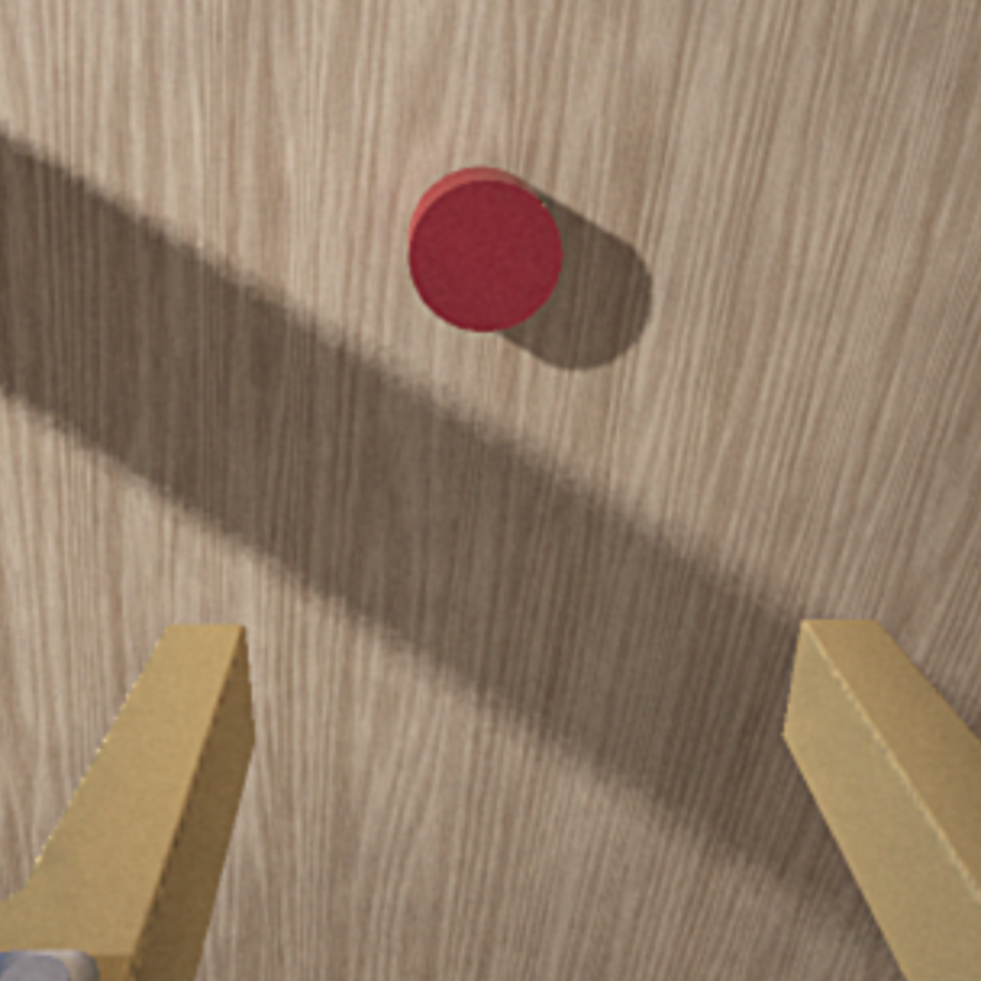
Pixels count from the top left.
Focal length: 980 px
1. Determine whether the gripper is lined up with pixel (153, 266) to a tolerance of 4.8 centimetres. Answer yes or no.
No
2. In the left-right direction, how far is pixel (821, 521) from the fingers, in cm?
Right 13.6 centimetres
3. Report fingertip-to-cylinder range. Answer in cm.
20.6 centimetres
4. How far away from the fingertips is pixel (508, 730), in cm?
31.1 centimetres
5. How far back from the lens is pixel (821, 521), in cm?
37.1 centimetres
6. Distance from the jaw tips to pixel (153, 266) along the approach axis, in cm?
22.8 centimetres
